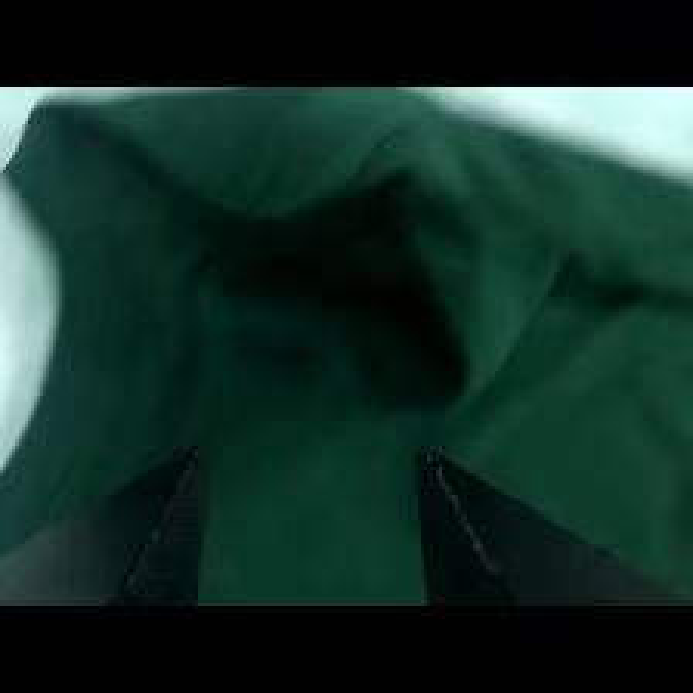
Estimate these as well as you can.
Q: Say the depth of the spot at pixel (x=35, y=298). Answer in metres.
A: 0.264 metres
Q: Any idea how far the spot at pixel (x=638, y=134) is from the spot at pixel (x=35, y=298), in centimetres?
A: 29.6 centimetres
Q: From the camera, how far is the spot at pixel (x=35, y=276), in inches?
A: 10.4 inches
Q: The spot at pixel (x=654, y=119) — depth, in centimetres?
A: 37.3 centimetres
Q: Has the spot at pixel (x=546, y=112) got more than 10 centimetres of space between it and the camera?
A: Yes
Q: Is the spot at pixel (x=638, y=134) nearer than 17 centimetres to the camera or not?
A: No
